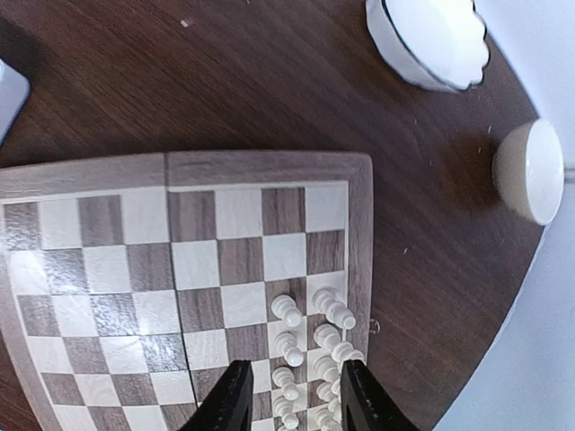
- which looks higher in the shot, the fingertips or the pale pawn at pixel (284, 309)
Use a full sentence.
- The pale pawn at pixel (284, 309) is higher in the shot.
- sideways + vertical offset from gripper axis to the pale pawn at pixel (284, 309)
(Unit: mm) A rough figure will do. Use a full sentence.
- To center the pale pawn at pixel (284, 309) on the tool axis, the gripper moves 7 millimeters to the left and 51 millimeters down.
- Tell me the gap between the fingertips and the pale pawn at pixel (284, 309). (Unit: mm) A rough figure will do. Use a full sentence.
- The distance from the fingertips to the pale pawn at pixel (284, 309) is 105 millimeters.
